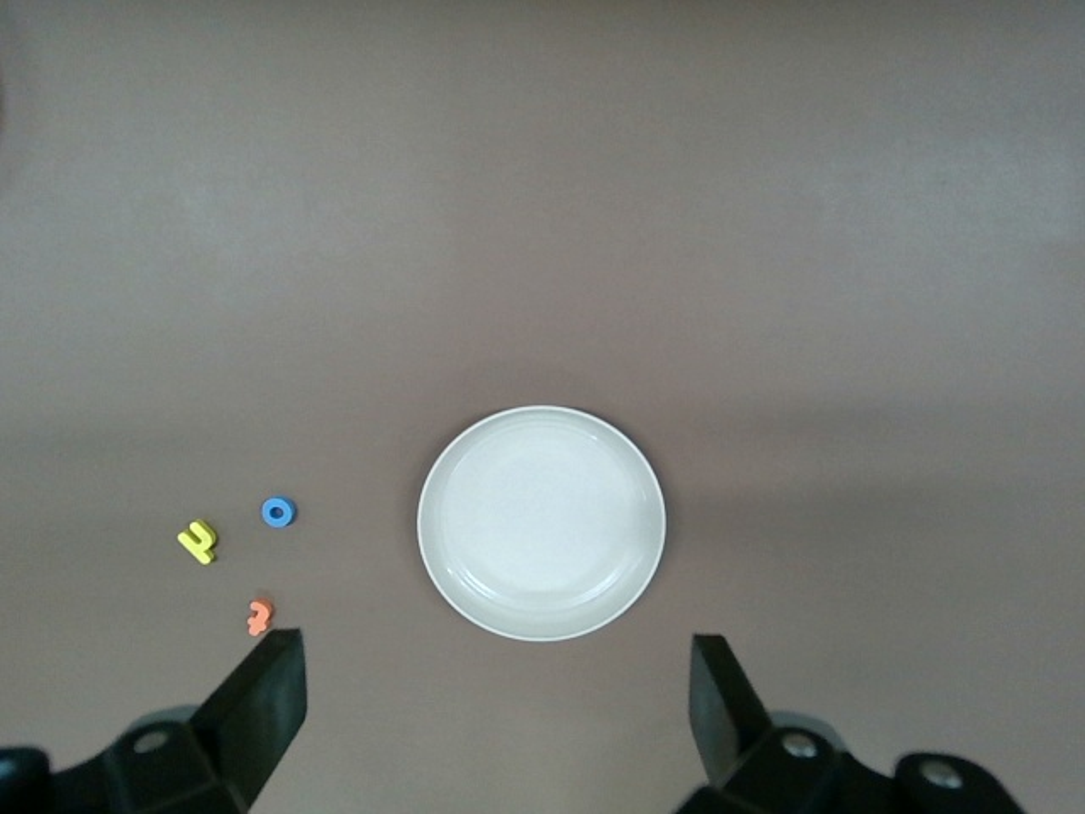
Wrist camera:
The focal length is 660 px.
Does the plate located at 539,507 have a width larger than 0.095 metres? Yes.
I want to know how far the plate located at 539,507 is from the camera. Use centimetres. The camera is 54.2 centimetres from the plate located at 539,507.
